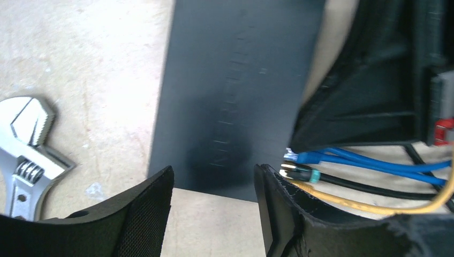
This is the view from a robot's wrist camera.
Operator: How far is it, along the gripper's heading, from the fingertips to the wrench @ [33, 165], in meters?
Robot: 0.017 m
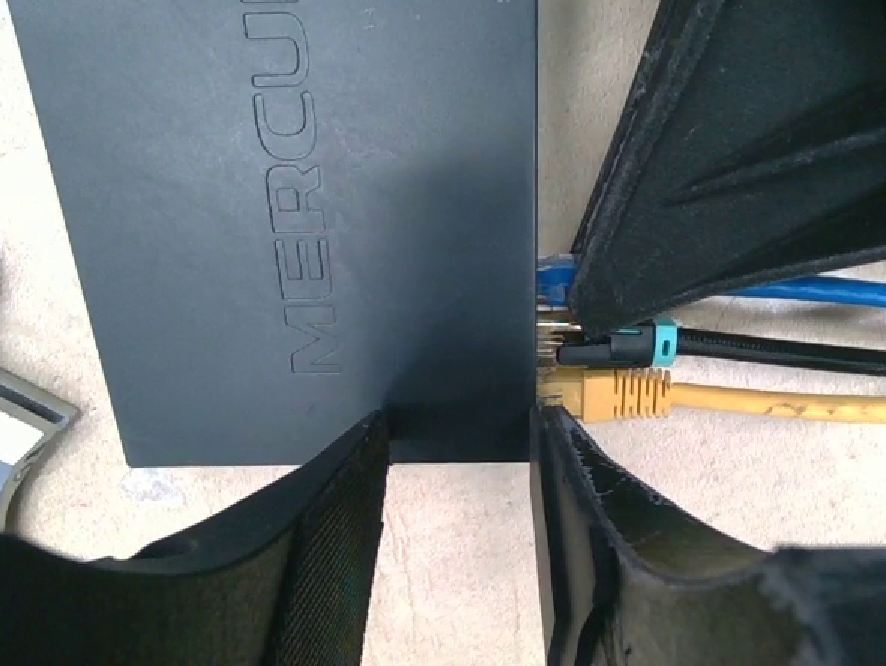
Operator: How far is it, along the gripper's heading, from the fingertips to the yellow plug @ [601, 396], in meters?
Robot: 0.008 m
